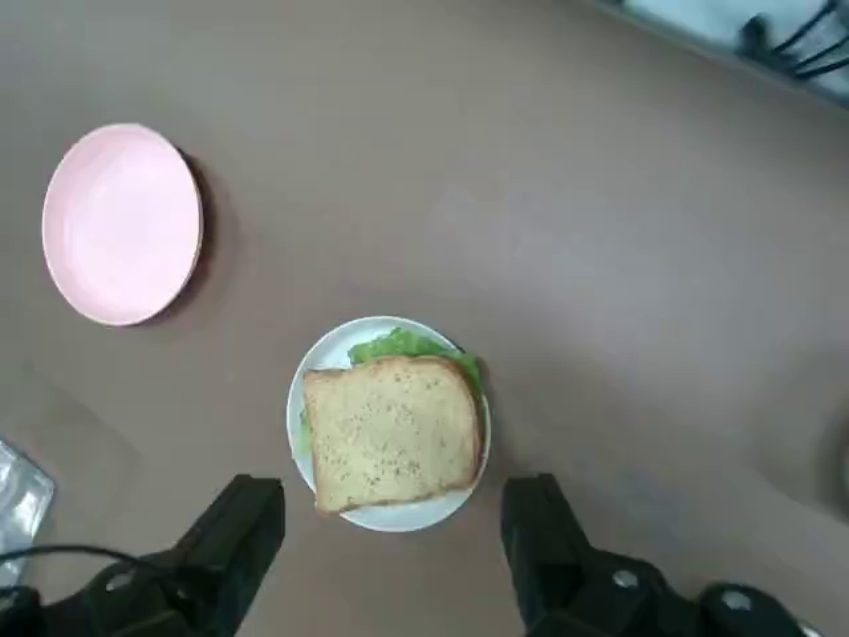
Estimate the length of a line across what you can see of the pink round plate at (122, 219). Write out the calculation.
Actual span ≈ 20.0 cm
Opposite edges: (122, 124), (122, 324)
Apparent span = 324 - 124 = 200 px
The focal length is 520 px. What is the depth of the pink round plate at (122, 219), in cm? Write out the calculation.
Depth = focal length · actual span / apparent span = 520 · 20.0 / 200 = 52.0 cm
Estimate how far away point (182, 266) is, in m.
0.509
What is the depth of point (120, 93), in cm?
53.7
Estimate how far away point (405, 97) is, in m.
0.447
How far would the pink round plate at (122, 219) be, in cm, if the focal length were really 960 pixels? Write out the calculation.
Depth = focal length · actual span / apparent span = 960 · 20.0 / 200 = 96.0 cm
